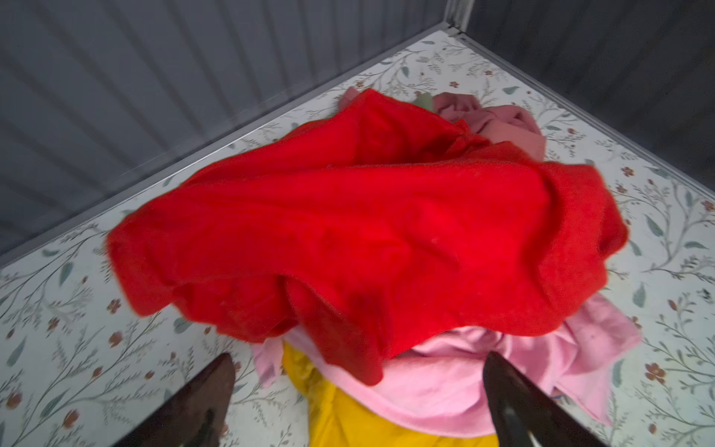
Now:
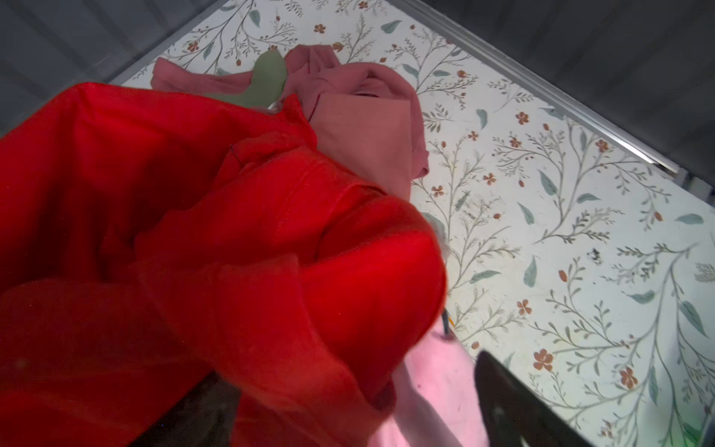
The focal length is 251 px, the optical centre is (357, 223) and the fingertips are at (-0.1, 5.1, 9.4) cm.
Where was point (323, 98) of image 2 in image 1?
[491, 123]
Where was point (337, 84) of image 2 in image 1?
[501, 116]
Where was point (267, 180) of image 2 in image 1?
[504, 152]
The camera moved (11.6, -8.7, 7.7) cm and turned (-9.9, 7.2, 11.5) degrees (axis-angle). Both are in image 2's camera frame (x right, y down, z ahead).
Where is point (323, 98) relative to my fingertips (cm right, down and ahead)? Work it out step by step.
Match in image 1: (491, 123)
Lens distortion: small
With the camera's turn undone = (491, 123) rotated by (9.9, -7.2, -11.5) degrees = (436, 52)
Parallax in x = 436 − 323 = 113 px
Pixels from centre = 436 − 357 = 79 px
Depth = (focal length × move right − pixels from centre × move ahead) ÷ parallax = (251 × 11.6 − 79 × 7.7) ÷ 113 = (2911.6 − 608.3) ÷ 113 = 2303.3 ÷ 113 = 20.4 cm
Right of the camera ≈ -2.8 cm
Down from the camera ≈ -9.4 cm
Offset = (right, down, depth) − fingertips = (-2.8, -9.4, 20.4) − (-0.1, 5.1, 9.4) = (-2.7, -14.5, 11.0) cm
Between the fingers? no
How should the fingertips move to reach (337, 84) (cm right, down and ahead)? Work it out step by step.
Match in image 1: (501, 116)
Lens distortion: small
With the camera's turn undone = (501, 116) rotated by (9.9, -7.2, -11.5) degrees = (445, 43)
Parallax in x = 445 − 337 = 108 px
Pixels from centre = 445 − 357 = 88 px
Depth = (focal length × move right − pixels from centre × move ahead) ÷ parallax = (251 × 11.6 − 88 × 7.7) ÷ 108 = (2911.6 − 677.6) ÷ 108 = 2234 ÷ 108 = 20.7 cm
Right of the camera ≈ -1.6 cm
Down from the camera ≈ -10.8 cm
Offset = (right, down, depth) − fingertips = (-1.6, -10.8, 20.7) − (-0.1, 5.1, 9.4) = (-1.5, -15.9, 11.3) cm
Between the fingers? no
